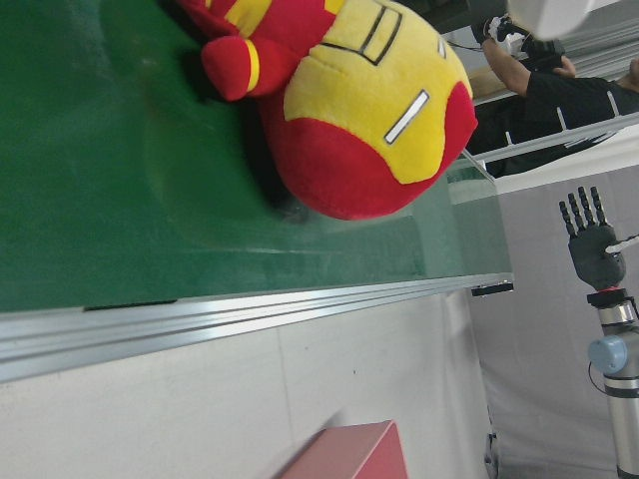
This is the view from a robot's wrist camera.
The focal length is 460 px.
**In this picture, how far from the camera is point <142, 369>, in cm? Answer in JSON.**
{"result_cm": 41.5}

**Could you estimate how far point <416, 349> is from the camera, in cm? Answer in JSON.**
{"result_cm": 106.0}

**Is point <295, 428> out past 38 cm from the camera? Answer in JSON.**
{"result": true}

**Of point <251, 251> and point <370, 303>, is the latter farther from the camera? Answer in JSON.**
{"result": true}

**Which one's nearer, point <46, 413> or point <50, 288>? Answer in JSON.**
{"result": "point <50, 288>"}

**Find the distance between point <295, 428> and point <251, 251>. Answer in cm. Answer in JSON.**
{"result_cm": 42.2}

